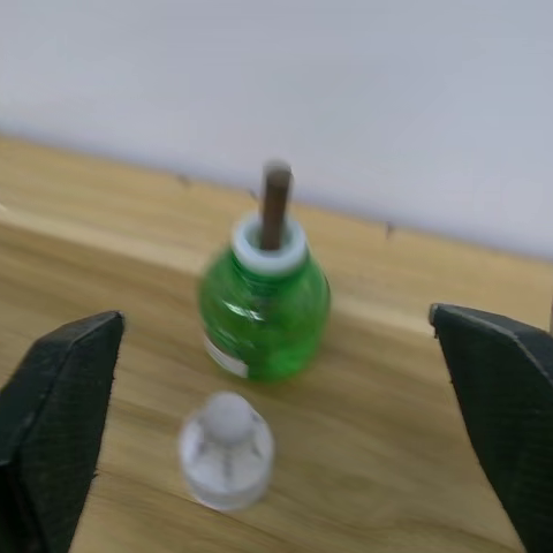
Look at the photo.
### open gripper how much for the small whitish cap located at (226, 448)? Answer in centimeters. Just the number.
2.8

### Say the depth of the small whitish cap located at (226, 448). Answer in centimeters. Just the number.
12.4

